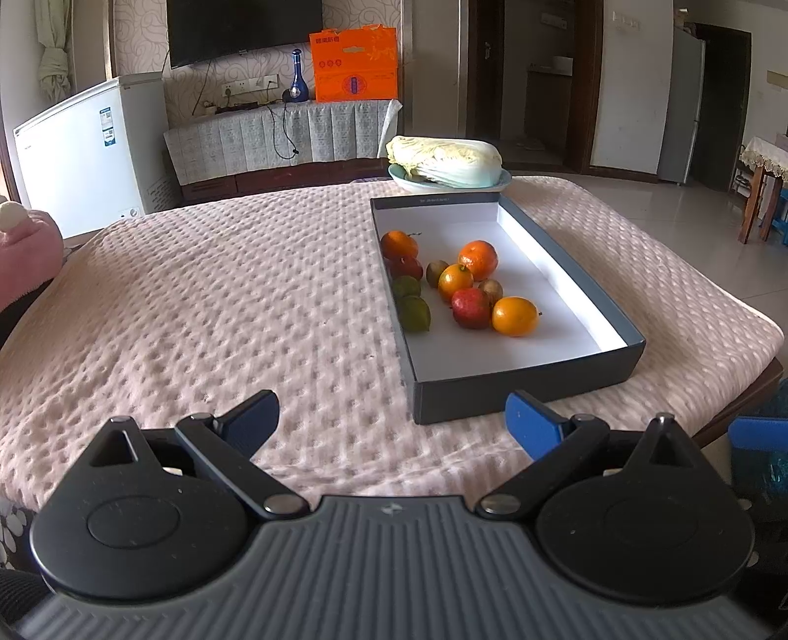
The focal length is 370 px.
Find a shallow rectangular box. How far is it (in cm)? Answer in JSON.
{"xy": [492, 392], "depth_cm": 21.8}
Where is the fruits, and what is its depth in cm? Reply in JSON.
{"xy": [464, 295], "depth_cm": 29.1}
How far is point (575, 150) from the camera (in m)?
2.394
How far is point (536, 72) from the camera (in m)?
2.766
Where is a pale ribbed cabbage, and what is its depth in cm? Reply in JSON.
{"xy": [443, 160], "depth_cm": 53.9}
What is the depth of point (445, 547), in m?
0.049
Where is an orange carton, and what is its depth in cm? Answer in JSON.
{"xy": [354, 64], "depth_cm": 145.5}
